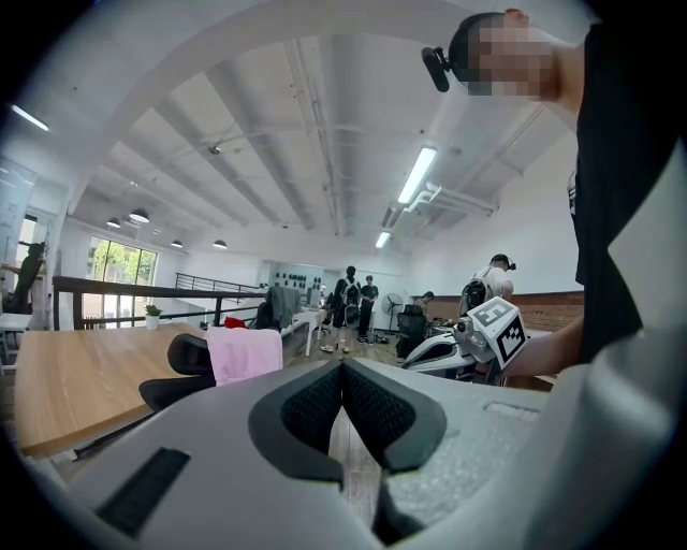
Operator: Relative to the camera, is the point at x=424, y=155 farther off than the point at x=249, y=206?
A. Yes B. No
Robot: B. No
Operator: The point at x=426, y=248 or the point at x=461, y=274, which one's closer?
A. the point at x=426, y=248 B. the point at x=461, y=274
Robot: B. the point at x=461, y=274
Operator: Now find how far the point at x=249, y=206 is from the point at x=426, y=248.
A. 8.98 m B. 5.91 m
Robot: B. 5.91 m
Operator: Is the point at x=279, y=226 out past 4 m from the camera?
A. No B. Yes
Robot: B. Yes
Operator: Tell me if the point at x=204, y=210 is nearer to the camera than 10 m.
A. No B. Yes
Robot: B. Yes
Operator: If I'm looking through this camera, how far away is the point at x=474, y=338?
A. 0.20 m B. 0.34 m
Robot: A. 0.20 m
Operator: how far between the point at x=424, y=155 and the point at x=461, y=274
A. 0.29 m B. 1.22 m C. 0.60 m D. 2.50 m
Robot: D. 2.50 m
